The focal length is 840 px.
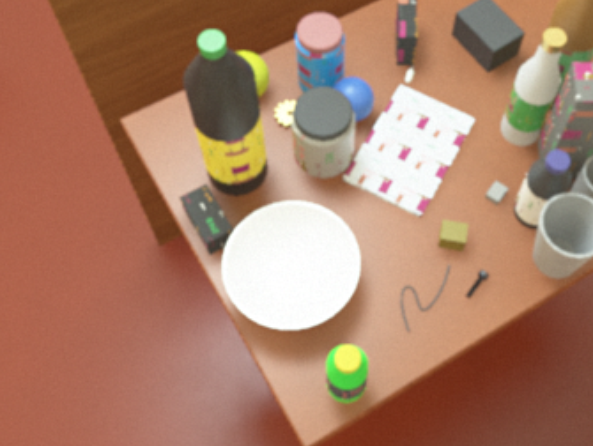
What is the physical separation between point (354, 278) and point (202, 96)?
0.308 meters

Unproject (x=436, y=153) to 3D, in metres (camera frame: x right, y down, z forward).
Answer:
(0.207, -0.103, 1.239)

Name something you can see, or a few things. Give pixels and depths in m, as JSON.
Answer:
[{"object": "jar", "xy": [323, 131], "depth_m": 1.134}, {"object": "box", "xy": [207, 218], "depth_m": 1.172}, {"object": "bottle", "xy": [346, 374], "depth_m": 1.017}]

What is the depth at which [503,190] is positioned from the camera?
3.947 feet

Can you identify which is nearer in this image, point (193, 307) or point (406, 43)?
point (406, 43)

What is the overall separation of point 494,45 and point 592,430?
1.084 meters

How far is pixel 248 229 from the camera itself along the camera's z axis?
1.161 m

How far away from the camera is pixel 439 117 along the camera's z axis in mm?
1264

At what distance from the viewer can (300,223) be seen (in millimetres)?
1180

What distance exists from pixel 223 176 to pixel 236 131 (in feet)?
0.391

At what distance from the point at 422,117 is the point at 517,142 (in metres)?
0.149

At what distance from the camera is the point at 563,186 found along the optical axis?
1.088 metres

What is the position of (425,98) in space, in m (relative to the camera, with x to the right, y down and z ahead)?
(0.198, -0.192, 1.279)

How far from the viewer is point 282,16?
1634 millimetres

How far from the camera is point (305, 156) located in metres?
1.192

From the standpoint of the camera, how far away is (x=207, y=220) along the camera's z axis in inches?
46.09
